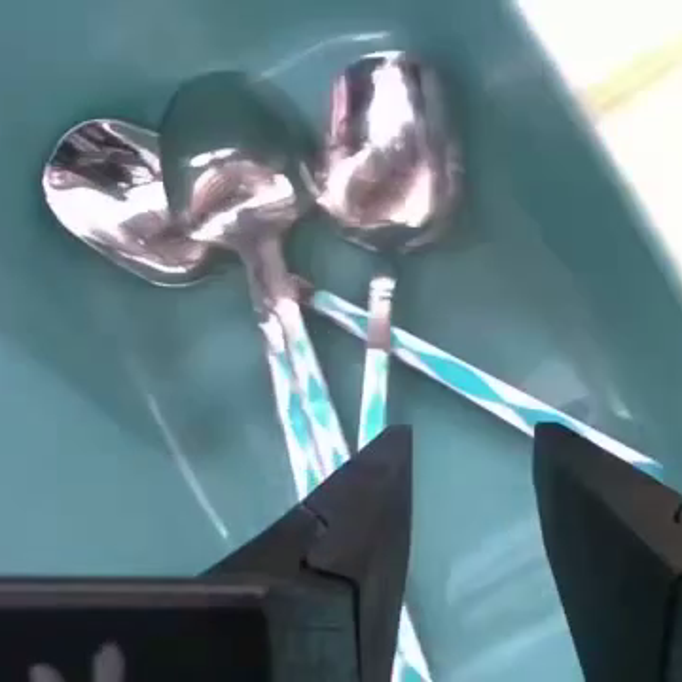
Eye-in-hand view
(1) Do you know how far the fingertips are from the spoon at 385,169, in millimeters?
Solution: 76 millimeters
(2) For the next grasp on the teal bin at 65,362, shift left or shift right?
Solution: left
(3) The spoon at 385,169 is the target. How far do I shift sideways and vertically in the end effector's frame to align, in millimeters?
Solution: 20 millimeters to the left / 45 millimeters up
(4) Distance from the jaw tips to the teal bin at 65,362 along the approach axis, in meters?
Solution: 0.05 meters
